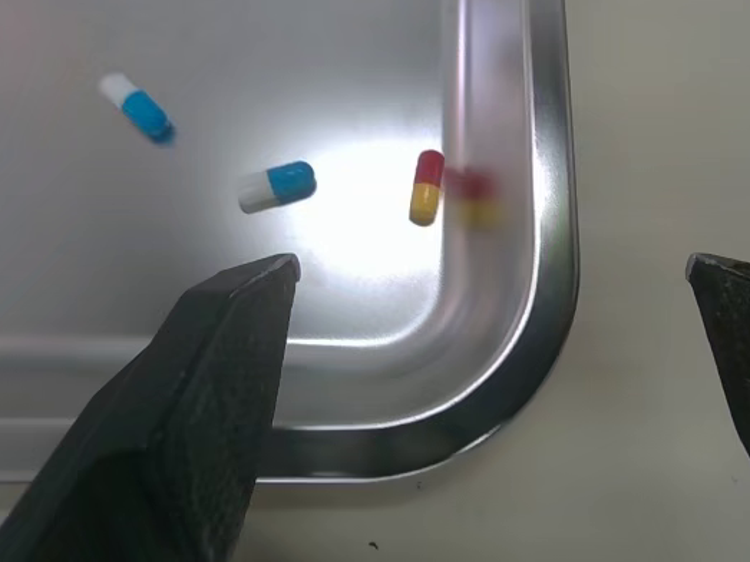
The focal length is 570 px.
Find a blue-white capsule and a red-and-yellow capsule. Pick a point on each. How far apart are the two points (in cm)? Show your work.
Blue-white capsule: pixel (124, 95), depth ≈ 15.8 cm
Red-and-yellow capsule: pixel (430, 167), depth ≈ 15.6 cm
Difference in the image plane ≈ 8.9 cm
Depth difference = 15.8 − 15.6 = 0.2 cm
Total distance = √(difference in the image plane² + depth difference²) = √(8.9² + 0.2²) = 8.9 cm
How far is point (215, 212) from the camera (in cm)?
15.1
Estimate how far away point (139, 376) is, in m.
0.062
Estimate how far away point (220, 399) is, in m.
0.067
